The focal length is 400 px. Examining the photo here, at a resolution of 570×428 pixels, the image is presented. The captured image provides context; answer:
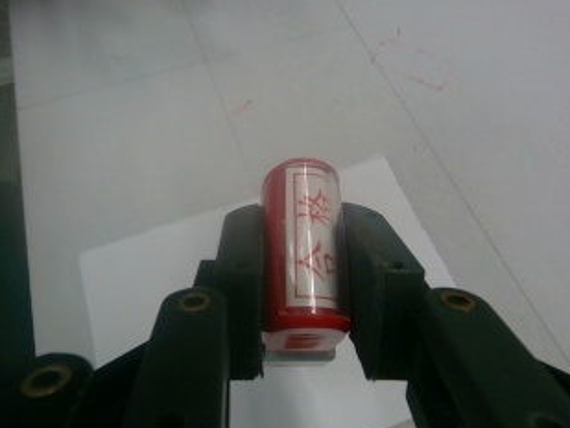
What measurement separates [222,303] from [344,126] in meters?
0.16

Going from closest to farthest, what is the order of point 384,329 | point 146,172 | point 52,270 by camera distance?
point 384,329 → point 52,270 → point 146,172

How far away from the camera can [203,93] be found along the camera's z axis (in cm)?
21.8

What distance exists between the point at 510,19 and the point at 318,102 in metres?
0.14

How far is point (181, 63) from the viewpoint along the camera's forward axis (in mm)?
227

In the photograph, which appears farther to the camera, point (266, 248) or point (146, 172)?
point (146, 172)

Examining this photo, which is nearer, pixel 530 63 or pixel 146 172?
pixel 146 172

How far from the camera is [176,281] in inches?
6.66

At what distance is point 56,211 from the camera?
0.18 meters

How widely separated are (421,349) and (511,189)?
15.2cm

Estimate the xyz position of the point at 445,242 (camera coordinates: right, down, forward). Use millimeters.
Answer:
(72, 13, 183)

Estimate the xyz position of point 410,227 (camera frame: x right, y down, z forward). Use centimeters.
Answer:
(5.6, 0.6, 18.4)

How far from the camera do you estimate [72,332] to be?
15.9 cm

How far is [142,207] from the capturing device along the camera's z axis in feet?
0.61

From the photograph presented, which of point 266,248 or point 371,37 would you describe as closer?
point 266,248

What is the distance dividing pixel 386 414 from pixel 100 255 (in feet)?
0.44

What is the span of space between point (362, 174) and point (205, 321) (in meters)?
0.14

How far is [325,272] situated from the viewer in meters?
0.09

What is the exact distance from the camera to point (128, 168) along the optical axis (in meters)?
0.20

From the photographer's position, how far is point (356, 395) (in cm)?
15.2

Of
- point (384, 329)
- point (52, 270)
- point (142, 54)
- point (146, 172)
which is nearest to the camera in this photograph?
point (384, 329)

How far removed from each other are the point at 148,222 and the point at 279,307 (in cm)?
11.6

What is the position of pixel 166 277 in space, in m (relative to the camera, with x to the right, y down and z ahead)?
(-0.051, 0.027, 0.170)
